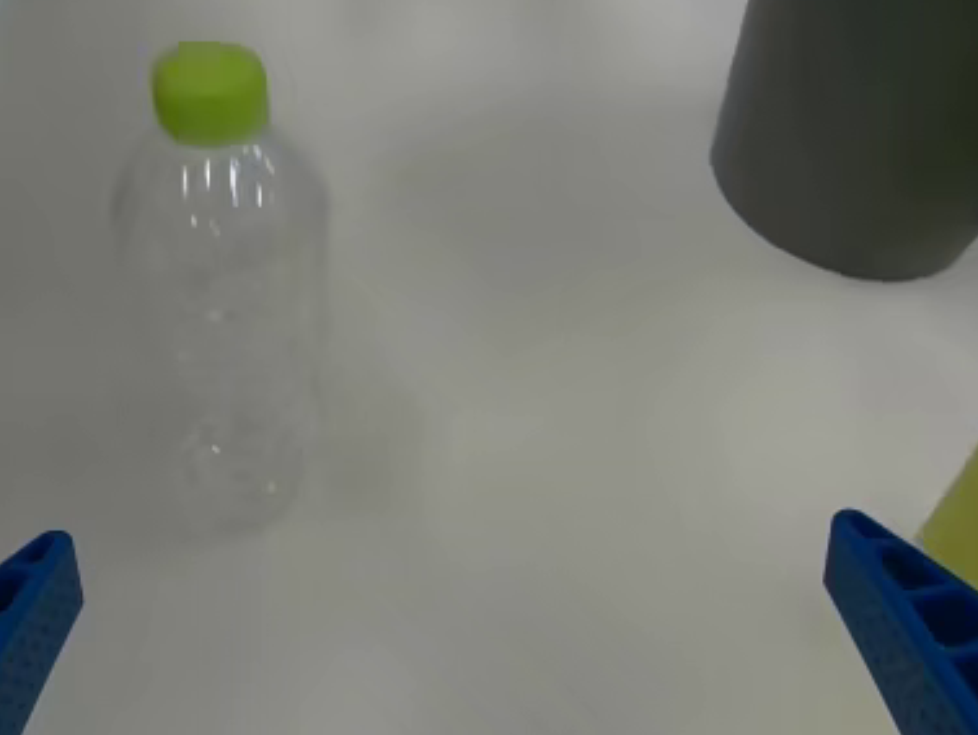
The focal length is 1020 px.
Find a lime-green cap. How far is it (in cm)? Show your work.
Pixel: (190, 89)
Edge pixels: (153, 94), (267, 94)
Size in the image = 267 - 153 = 114 px
True size ≈ 3.0 cm
Depth = focal length · true size / size in the image = 1020 · 3.0 / 114 = 26.8 cm
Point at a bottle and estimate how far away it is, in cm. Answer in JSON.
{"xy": [228, 244], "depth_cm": 29.6}
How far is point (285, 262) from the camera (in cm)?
30.9
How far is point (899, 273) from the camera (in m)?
0.54
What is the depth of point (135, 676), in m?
0.36
